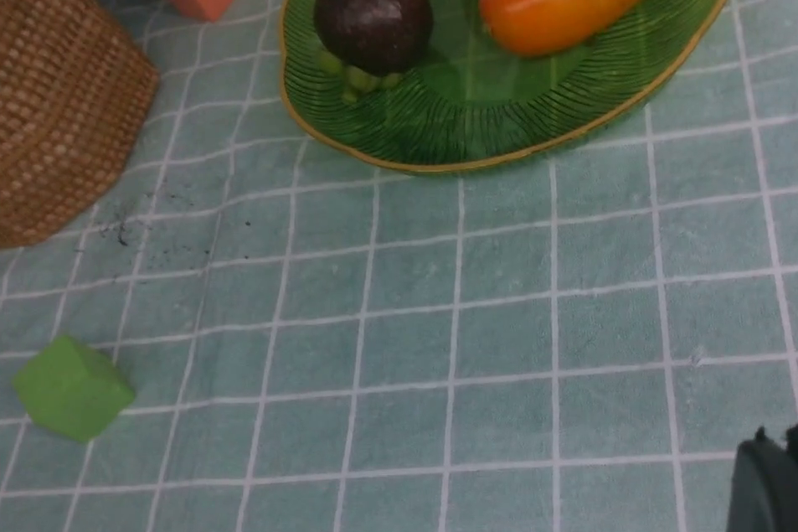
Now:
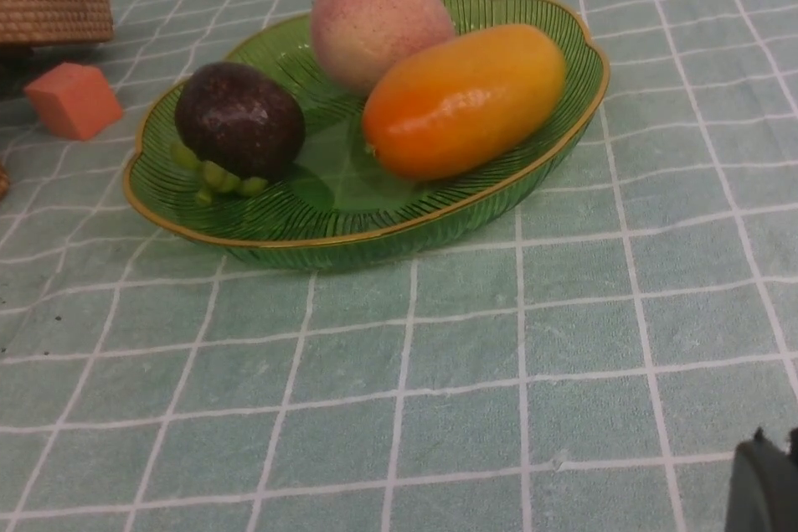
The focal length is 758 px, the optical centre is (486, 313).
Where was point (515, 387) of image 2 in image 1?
[654, 288]
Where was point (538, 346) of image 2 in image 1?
[672, 248]
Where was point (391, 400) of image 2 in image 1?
[546, 301]
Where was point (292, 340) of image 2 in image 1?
[452, 242]
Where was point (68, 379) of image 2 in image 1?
[271, 280]
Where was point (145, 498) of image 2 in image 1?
[361, 384]
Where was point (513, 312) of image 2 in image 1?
[648, 212]
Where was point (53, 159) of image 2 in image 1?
[192, 47]
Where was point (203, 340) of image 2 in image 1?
[377, 242]
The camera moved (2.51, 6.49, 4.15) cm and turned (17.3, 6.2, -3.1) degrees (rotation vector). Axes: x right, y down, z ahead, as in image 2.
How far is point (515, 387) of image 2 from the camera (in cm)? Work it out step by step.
Match in image 1: (654, 288)
Lens distortion: small
Without the rotation = (654, 288) rotated by (-17.3, -6.2, 3.1) degrees = (569, 528)
Shift in y = 528 − 387 = 141 px
Pixels from centre = 528 − 313 = 215 px
Depth = (focal length × move down − pixels from centre × move ahead) / shift = (758 × 6.49 − 215 × 4.15) / 141 = (4919.42 − 892.25) / 141 = 4027.17 / 141 = 28.6 cm
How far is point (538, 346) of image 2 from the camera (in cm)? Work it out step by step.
Match in image 1: (672, 248)
Lens distortion: small
Without the rotation = (672, 248) rotated by (-17.3, -6.2, 3.1) degrees = (586, 487)
Shift in y = 487 − 346 = 141 px
Pixels from centre = 487 − 313 = 174 px
Depth = (focal length × move down − pixels from centre × move ahead) / shift = (758 × 6.49 − 174 × 4.15) / 141 = (4919.42 − 722.1) / 141 = 4197.32 / 141 = 29.8 cm
